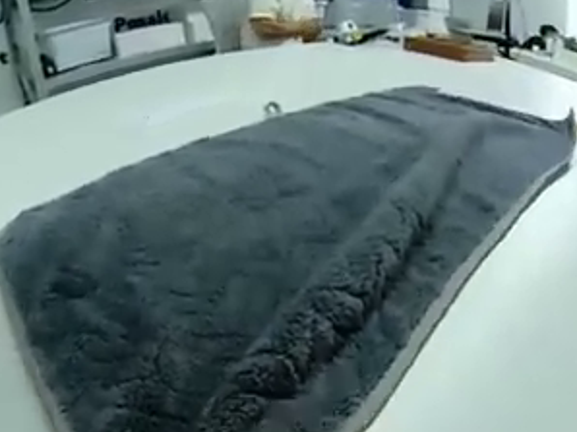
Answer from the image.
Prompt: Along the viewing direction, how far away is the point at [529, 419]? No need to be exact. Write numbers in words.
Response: six inches

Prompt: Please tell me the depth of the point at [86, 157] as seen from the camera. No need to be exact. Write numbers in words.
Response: seventeen inches

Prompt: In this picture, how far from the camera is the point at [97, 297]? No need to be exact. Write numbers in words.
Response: eight inches

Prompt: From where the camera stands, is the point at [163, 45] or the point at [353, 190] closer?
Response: the point at [353, 190]

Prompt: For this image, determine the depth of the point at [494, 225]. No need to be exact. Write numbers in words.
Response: eleven inches

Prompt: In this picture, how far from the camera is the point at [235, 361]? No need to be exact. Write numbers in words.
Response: six inches

